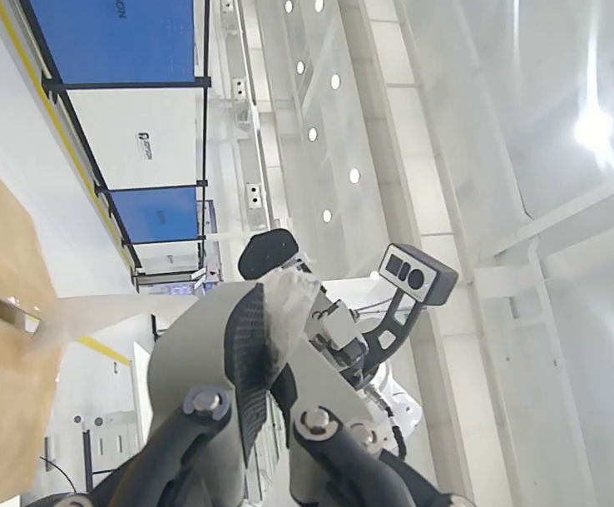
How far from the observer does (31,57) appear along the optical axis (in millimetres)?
2413

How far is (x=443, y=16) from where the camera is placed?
20.445ft

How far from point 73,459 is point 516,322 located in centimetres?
511.5

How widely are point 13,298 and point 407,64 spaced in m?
7.243

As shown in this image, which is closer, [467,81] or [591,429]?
[591,429]

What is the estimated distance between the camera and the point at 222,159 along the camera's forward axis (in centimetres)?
691.6

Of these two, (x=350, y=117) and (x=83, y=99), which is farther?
(x=350, y=117)

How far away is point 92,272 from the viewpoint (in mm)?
3444

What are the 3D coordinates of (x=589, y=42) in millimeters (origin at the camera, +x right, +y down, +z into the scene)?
(2937, -2192, 4564)

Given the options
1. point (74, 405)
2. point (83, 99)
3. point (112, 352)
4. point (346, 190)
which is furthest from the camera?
point (346, 190)

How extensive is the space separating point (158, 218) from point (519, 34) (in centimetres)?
479.1

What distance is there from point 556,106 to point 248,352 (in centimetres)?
576.9

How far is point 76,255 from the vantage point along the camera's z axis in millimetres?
3007

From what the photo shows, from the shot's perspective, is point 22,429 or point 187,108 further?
point 187,108

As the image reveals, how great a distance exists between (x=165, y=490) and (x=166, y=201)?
14.620ft

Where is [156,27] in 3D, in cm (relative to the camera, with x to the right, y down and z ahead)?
(-90.1, -135.2, 247.1)

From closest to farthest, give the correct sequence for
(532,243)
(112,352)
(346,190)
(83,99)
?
(83,99), (112,352), (532,243), (346,190)

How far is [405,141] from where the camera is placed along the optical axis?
6.271 meters

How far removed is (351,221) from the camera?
22.377ft

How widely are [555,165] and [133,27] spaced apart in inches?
179.95

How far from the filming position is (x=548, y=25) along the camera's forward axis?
493.1 centimetres

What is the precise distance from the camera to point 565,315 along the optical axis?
473.6cm

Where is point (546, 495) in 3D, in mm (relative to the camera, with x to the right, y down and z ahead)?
(2971, 2969, 4676)
